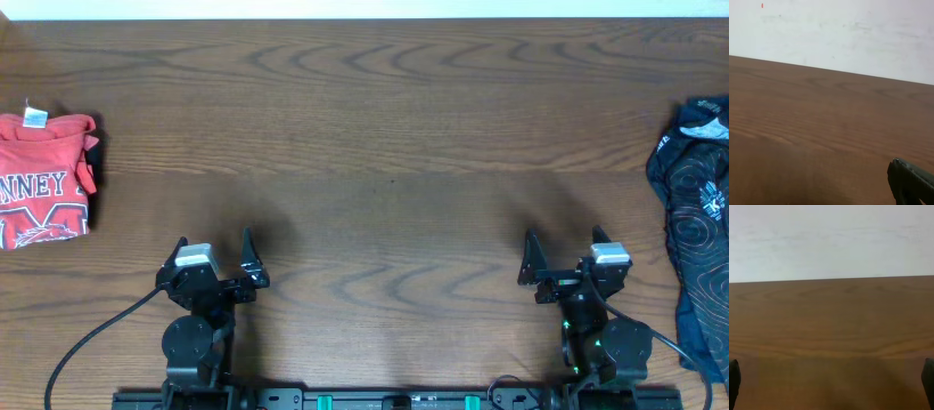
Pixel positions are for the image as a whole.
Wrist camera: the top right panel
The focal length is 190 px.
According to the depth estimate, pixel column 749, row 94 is 42.0 cm from the camera.
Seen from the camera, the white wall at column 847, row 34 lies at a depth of 56.6 cm.
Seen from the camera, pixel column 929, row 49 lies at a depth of 59.4 cm.
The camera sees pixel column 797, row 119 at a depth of 37.9 cm.
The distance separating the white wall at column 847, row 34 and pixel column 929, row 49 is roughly 24.5 cm.
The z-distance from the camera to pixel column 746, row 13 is 52.5 cm.
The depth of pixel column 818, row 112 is 41.5 cm.
